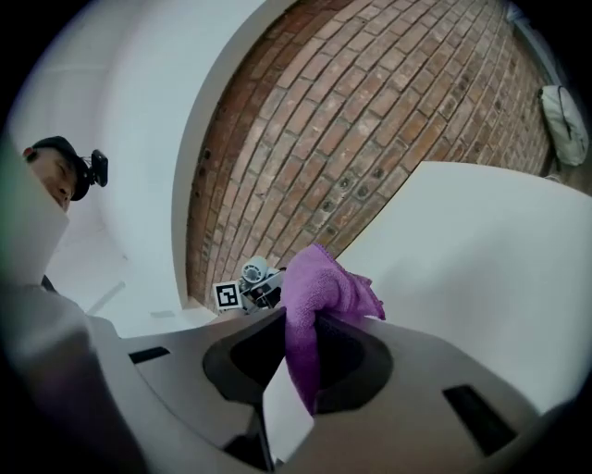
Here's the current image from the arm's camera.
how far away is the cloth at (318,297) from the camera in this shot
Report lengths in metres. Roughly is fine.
0.09 metres
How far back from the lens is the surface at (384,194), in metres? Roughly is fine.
0.40 metres
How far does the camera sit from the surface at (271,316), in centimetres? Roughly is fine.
9 centimetres
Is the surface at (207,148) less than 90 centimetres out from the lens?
yes
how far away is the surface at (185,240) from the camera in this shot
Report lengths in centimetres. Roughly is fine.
64 centimetres
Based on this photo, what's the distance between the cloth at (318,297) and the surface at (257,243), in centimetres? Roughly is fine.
55 centimetres
